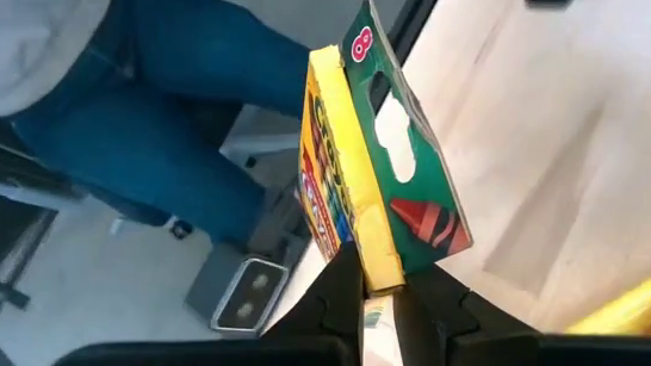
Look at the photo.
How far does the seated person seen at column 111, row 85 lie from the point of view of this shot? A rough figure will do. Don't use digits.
seventy centimetres

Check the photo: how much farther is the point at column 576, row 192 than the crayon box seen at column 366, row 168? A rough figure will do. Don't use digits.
eleven centimetres

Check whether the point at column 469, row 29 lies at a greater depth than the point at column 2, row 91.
no

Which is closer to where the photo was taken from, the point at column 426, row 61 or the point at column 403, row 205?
the point at column 403, row 205

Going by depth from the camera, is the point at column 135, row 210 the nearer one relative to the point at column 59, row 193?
yes

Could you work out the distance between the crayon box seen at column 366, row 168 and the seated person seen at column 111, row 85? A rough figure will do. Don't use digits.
seventy-four centimetres

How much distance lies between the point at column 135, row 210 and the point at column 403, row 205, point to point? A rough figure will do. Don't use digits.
seventy-two centimetres

